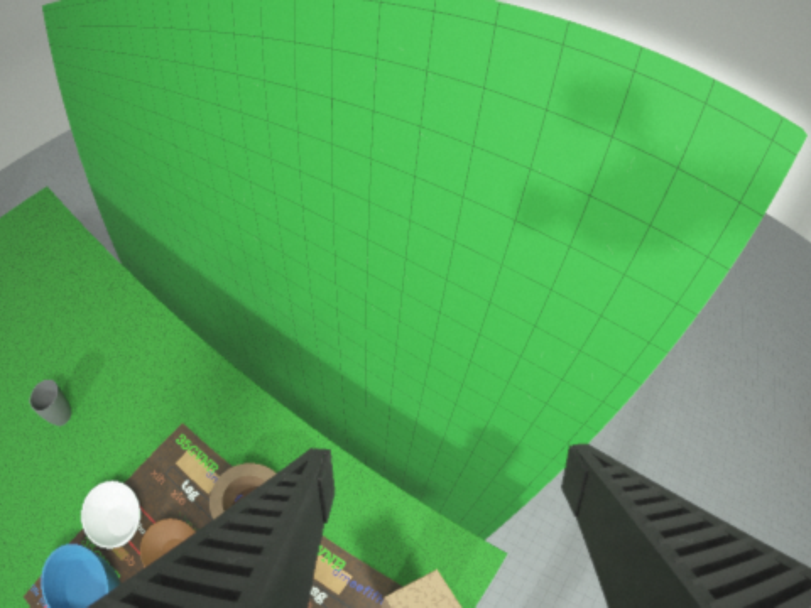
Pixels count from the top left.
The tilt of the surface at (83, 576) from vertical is 90 deg.
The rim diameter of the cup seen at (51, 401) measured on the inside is 0.061 m.
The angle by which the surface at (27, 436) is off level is 0 deg.
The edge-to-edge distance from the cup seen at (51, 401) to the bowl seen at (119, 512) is 0.168 m.
